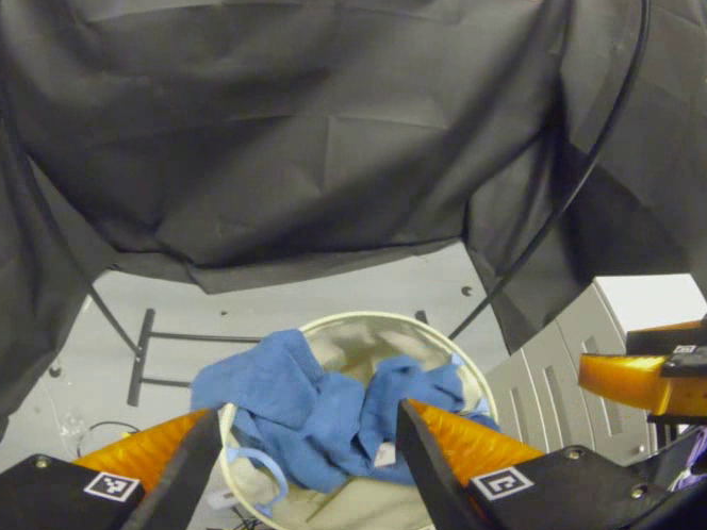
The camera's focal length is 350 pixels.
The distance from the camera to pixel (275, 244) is 112.6cm.
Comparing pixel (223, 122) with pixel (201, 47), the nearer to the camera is pixel (201, 47).
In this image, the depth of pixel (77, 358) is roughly 84.1cm.
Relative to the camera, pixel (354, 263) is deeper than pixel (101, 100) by 70.4cm.
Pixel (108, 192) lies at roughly 78.7cm from the camera.
